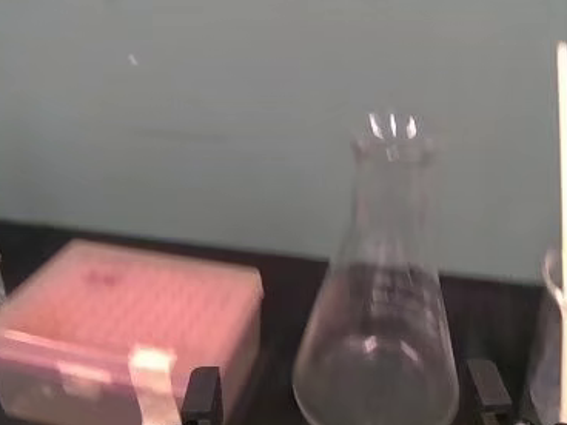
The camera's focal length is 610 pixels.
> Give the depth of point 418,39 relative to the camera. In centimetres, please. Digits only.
58.9
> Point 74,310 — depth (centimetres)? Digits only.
30.1
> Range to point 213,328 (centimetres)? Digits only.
29.0
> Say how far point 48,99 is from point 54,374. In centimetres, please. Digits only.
51.7
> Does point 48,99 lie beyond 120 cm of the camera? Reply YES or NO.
NO
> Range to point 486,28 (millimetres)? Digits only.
569
